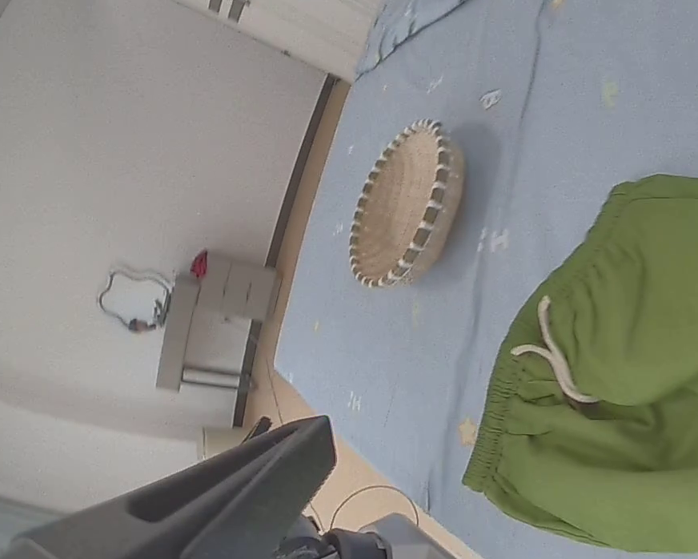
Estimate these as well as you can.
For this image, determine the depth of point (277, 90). 3.424m.
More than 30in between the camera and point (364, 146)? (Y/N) Y.
